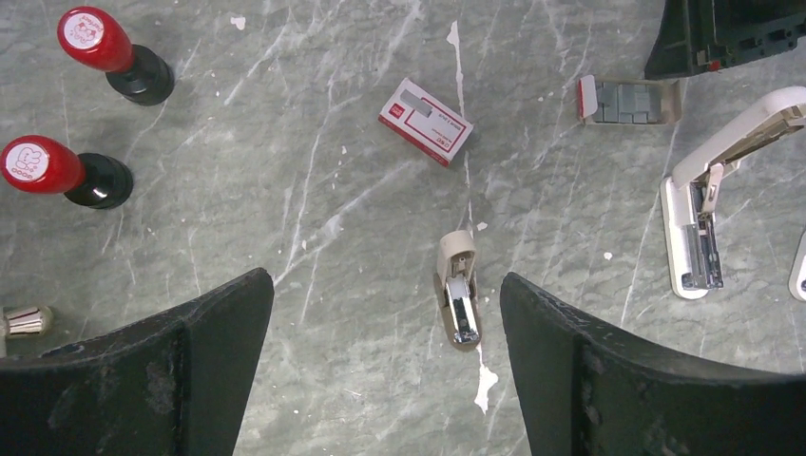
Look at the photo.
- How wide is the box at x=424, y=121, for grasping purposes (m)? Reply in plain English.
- The box at x=424, y=121 has a width of 0.039 metres.
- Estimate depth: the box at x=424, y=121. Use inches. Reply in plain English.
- The range from the camera to the box at x=424, y=121 is 12.8 inches.
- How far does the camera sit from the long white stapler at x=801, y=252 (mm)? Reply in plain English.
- Seen from the camera, the long white stapler at x=801, y=252 lies at a depth of 361 millimetres.
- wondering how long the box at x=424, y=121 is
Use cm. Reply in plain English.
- End to end, the box at x=424, y=121 spans about 6.7 centimetres.
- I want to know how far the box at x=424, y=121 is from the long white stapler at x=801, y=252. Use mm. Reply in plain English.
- The segment joining the box at x=424, y=121 and the long white stapler at x=801, y=252 has a length of 356 millimetres.
